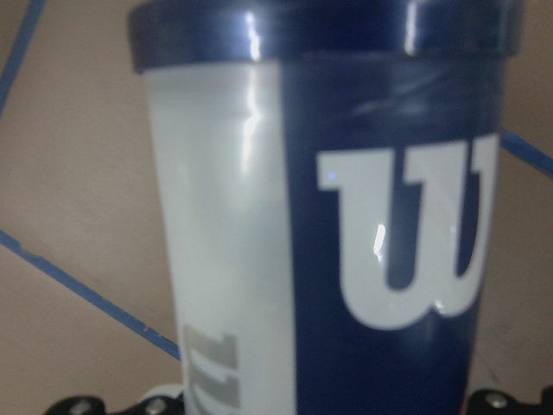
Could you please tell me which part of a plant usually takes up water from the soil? The roots usually take up water from the soil.
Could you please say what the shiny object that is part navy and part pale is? It looks like a Wilson tennis ball can.
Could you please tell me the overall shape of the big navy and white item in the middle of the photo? Roughly a cylinder
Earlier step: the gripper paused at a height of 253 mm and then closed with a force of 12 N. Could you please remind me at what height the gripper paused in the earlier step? The gripper paused at a height of 253 mm.
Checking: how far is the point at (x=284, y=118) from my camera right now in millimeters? 123 millimetres, roughly.
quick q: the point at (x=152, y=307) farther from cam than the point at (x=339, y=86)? yep
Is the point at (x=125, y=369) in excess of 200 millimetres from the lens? yep
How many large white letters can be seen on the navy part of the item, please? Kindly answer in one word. One
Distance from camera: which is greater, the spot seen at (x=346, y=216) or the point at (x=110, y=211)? The point at (x=110, y=211) is the farther one.
